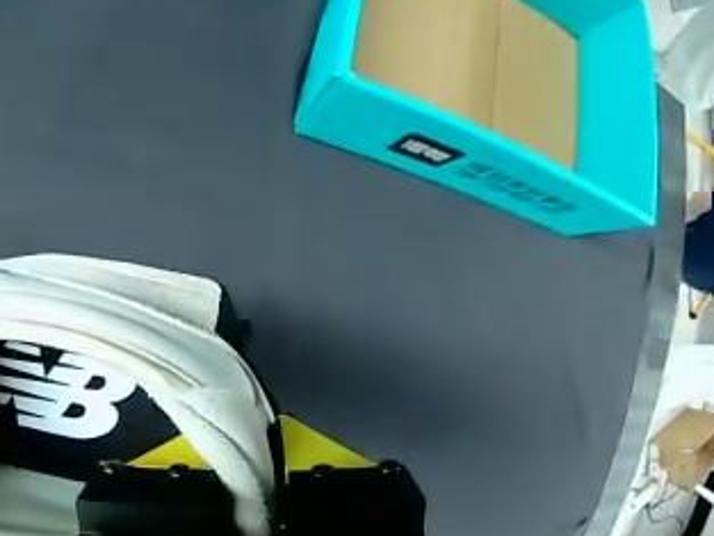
(1) Estimate the camera's range to the point at [361, 39].
Options: 0.739 m | 0.467 m
Solution: 0.467 m
(2) Estimate the camera's range to the shoebox near [491, 71].
Options: 0.527 m | 0.326 m
Solution: 0.527 m
(3) Estimate the camera's range to the point at [220, 165].
Options: 0.886 m | 0.421 m
Solution: 0.421 m
